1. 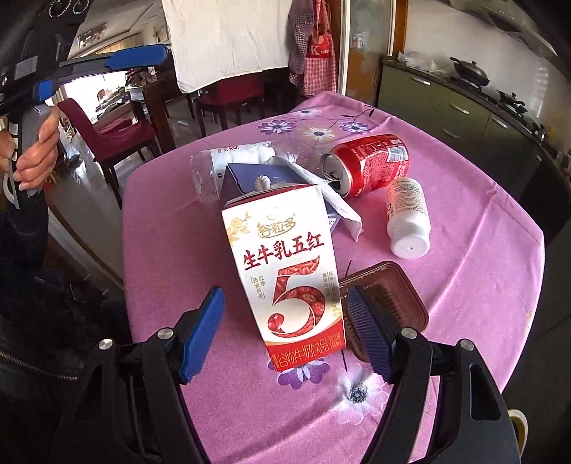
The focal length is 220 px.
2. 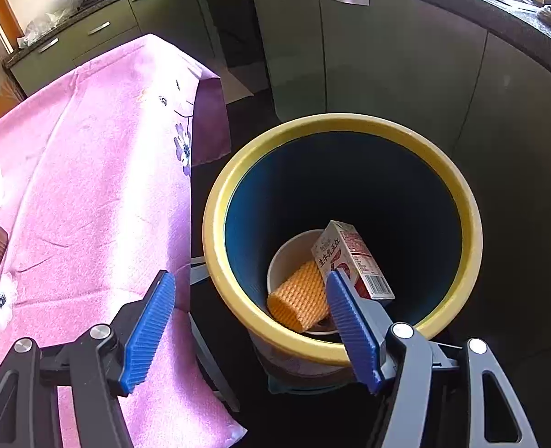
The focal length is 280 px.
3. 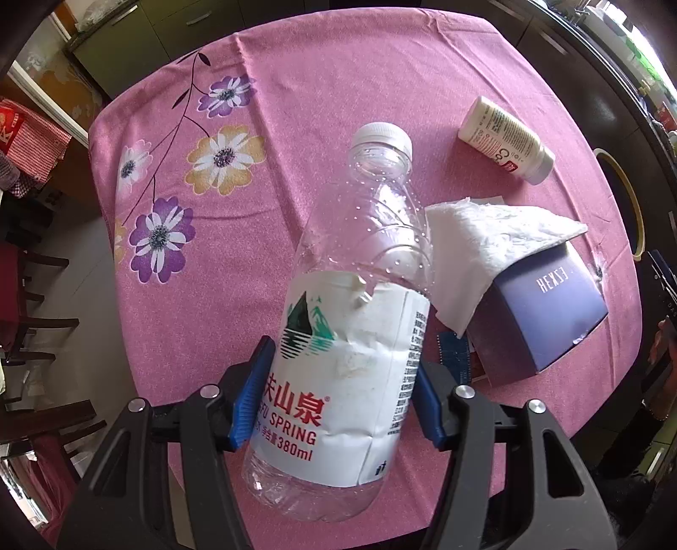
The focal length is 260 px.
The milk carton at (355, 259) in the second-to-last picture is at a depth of 280 mm.
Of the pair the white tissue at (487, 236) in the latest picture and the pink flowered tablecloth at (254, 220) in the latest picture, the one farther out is the pink flowered tablecloth.
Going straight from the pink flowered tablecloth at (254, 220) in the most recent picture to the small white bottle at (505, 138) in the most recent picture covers 200 mm.
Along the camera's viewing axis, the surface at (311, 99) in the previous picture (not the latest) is 808 mm out.
